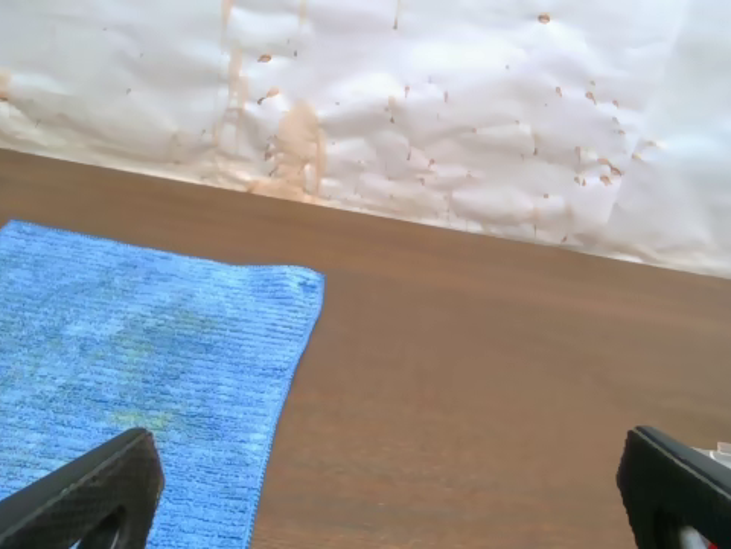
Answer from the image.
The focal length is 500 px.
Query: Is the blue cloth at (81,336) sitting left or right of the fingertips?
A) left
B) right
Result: A)
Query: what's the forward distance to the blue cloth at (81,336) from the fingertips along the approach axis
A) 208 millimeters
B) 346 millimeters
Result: A)
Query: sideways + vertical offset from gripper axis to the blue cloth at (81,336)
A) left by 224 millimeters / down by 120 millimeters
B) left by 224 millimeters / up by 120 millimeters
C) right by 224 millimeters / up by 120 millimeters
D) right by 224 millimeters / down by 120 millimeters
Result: A)
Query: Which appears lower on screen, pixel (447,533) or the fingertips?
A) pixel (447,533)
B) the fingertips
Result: A)
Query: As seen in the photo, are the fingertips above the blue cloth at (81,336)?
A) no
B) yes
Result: A)
